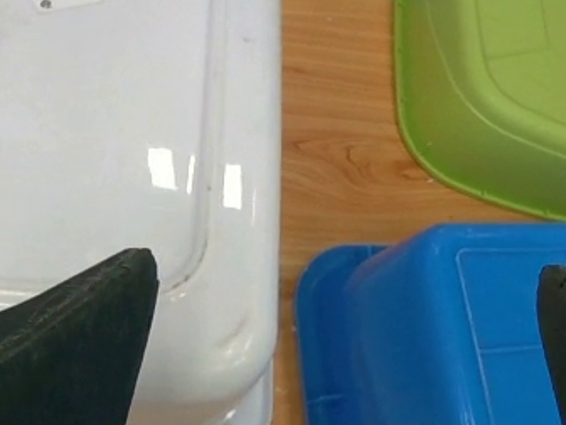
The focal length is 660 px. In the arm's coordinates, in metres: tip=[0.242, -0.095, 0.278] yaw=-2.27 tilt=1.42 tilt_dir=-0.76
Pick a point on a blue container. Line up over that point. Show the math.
Blue container: at (341, 289)
Spot straight below the gripper: (219, 405)
Error right in the image ≈ 0.082 m
Error up in the image ≈ 0.097 m
Image right, in the arm's axes = (cos(yaw), sin(yaw)) = (cos(-2.27), sin(-2.27)) = (-0.644, -0.765)
Image up, in the arm's axes = (-sin(yaw), cos(yaw)) = (0.765, -0.644)
Move = error right × image right + error up × image up = 0.082 × (-0.644, -0.765) + 0.097 × (0.765, -0.644) = (0.021, -0.125) m
Target = tip + move = (0.242, -0.095) + (0.021, -0.125) = (0.263, -0.220) m
Length of the move = √(0.021² + (-0.125)²) = 0.127 m
Lined up to begin with (within 0.02 m)? 0.127 ≥ 0.02, so no
